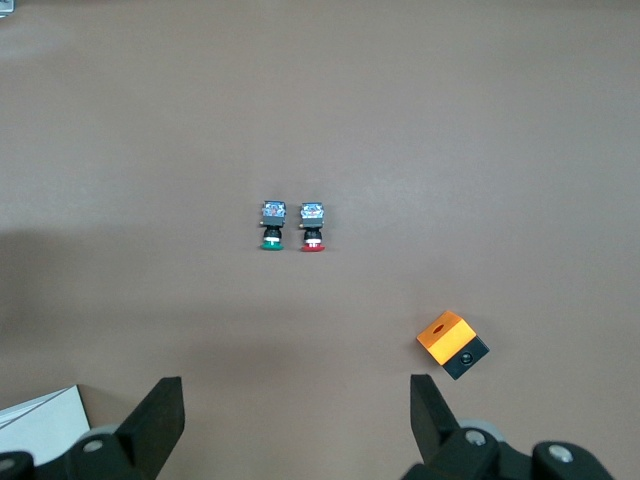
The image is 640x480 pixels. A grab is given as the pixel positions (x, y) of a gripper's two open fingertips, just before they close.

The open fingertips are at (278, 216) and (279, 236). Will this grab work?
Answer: No

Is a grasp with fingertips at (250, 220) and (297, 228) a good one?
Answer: Yes

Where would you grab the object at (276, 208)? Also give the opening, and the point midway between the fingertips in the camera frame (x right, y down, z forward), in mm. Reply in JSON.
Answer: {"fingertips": [[256, 224], [290, 227]], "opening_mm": 57, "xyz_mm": [-81, -26, 649]}

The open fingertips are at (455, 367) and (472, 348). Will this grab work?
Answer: No

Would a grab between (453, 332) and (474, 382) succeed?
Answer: No

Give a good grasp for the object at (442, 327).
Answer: [[431, 363], [474, 325]]

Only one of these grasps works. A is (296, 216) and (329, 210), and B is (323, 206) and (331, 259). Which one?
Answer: A

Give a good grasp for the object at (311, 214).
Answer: [[294, 228], [329, 226]]

